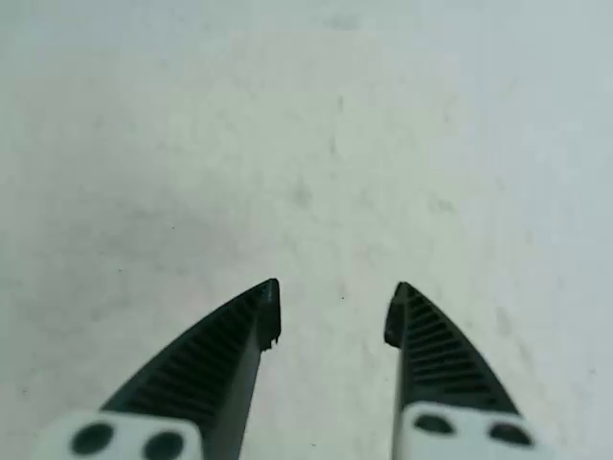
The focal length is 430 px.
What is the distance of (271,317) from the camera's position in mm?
125

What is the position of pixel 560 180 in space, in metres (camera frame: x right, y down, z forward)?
(0.147, -0.030, 0.260)

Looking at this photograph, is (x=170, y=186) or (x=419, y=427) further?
(x=170, y=186)

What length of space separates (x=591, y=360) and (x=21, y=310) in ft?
1.126

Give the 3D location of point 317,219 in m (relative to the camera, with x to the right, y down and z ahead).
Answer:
(0.001, -0.007, 0.270)

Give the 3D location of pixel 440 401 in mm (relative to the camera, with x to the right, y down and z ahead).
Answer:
(25, 34, 87)

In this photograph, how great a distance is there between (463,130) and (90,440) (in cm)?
25.8

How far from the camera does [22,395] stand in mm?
265

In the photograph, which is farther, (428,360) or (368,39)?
(368,39)

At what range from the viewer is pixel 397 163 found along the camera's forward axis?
0.272m

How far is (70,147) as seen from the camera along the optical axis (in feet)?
0.976

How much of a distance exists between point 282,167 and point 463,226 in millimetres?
119

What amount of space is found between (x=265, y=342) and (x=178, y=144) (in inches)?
8.08

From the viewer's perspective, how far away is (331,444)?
243mm

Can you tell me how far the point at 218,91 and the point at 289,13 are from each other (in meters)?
0.074

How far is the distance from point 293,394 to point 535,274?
15.6cm

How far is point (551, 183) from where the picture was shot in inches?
10.25

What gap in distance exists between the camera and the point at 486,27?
0.285 metres

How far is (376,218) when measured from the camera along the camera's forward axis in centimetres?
26.6

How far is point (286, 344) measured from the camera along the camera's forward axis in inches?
10.12

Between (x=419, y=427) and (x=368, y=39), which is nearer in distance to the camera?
(x=419, y=427)
